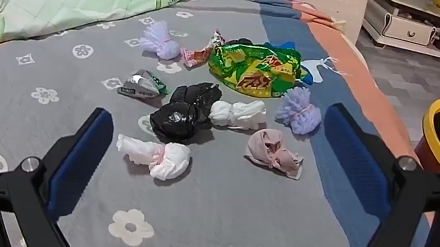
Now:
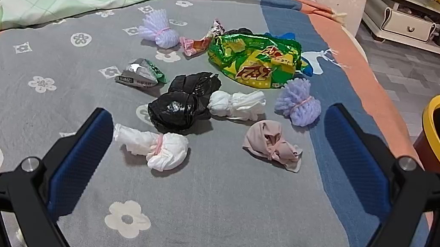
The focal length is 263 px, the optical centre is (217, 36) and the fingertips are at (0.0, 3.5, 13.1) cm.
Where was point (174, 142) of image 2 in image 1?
[176, 151]
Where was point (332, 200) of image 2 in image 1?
[334, 207]
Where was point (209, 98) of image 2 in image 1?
[210, 108]
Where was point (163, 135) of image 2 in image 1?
[165, 144]
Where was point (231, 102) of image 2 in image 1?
[232, 111]
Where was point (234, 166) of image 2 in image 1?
[236, 174]
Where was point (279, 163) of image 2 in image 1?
[280, 170]
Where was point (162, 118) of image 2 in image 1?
[165, 128]
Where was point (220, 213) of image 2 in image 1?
[223, 220]
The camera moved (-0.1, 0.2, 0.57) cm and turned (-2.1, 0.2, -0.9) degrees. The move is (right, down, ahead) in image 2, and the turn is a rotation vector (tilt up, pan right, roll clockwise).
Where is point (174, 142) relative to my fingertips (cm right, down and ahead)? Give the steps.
Match in image 1: (176, 151)
Lens distortion: too large to triangulate
Depth ≈ 26.8 cm
Right of the camera ≈ -4.6 cm
Down from the camera ≈ 11.6 cm
Offset = (right, down, depth) − fingertips = (-4.6, 11.6, 26.8) − (0.0, 3.5, 13.1) = (-4.6, 8.1, 13.7) cm
Between the fingers? no
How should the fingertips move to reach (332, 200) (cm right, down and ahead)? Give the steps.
Match in image 1: (334, 207)
Lens distortion: too large to triangulate
Depth ≈ 24.0 cm
Right of the camera ≈ 13.4 cm
Down from the camera ≈ 19.1 cm
Offset = (right, down, depth) − fingertips = (13.4, 19.1, 24.0) − (0.0, 3.5, 13.1) = (13.4, 15.6, 10.9) cm
Between the fingers? no
